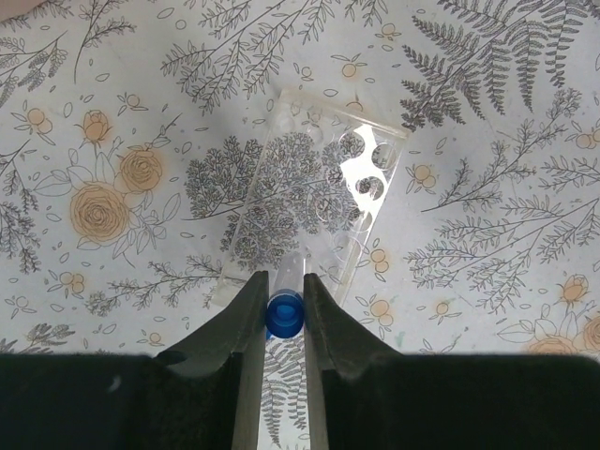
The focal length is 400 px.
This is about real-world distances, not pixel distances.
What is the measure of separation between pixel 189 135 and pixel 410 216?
0.152 meters

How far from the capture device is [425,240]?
0.883 ft

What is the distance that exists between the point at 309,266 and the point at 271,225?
0.124ft

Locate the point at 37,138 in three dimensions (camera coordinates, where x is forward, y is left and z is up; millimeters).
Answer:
(255, 169, 56)

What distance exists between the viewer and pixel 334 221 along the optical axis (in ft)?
0.874

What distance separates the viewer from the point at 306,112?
0.255 meters

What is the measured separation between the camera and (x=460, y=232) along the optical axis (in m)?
0.269

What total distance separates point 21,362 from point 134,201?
24.7 cm

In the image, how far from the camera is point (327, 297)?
0.115m

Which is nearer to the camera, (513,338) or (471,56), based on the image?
(471,56)

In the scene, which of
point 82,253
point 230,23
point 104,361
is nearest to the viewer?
point 104,361

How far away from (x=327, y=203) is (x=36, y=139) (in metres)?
0.193

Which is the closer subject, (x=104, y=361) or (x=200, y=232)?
(x=104, y=361)

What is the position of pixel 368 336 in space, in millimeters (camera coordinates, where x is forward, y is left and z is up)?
(88, -15, -24)

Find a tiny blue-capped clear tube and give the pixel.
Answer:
[285, 313]

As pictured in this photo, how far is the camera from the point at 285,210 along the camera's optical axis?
0.264 m

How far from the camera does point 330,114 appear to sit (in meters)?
0.255

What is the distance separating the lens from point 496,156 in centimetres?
26.1
